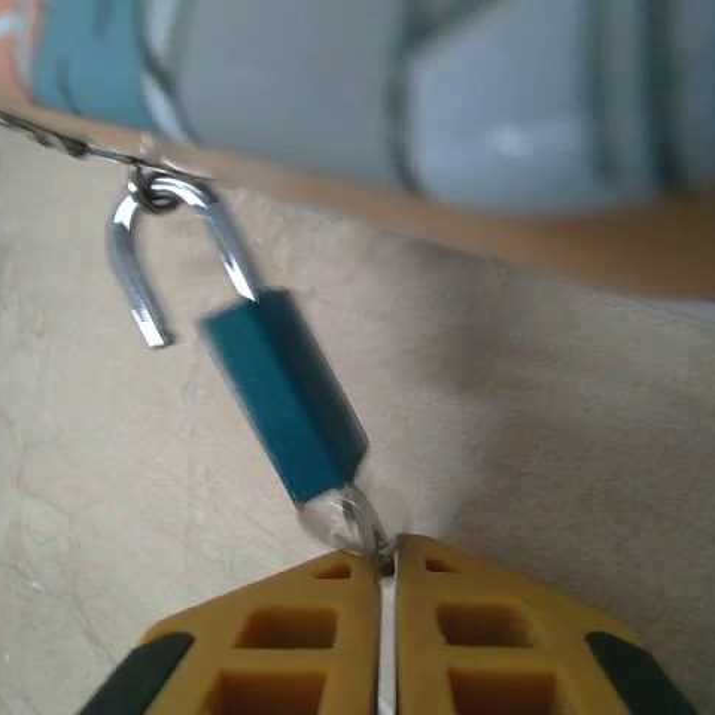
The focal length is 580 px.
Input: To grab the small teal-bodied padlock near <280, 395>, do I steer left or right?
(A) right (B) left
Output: B
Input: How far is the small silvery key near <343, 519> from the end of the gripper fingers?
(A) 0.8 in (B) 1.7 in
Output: A
